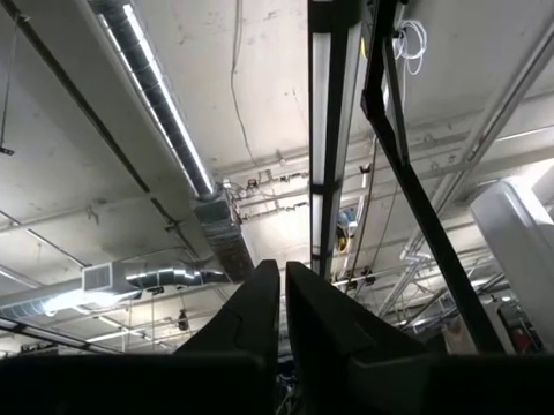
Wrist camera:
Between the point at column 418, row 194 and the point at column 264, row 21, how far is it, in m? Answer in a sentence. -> The point at column 264, row 21 and the point at column 418, row 194 are 1.30 meters apart.
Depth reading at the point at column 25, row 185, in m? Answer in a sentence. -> Measured from the camera, the point at column 25, row 185 is 2.23 meters away.
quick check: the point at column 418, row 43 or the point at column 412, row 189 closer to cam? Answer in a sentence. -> For the point at column 418, row 43 versus the point at column 412, row 189, closer to the camera is the point at column 412, row 189.
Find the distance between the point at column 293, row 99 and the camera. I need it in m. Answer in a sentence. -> Measured from the camera, the point at column 293, row 99 is 2.13 meters away.
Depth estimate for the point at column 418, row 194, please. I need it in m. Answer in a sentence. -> The range from the camera to the point at column 418, row 194 is 0.78 meters.
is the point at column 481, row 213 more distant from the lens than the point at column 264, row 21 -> Yes.
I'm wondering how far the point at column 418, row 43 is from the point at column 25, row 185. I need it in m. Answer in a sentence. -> Taking depth into account, the point at column 25, row 185 and the point at column 418, row 43 are 2.48 meters apart.
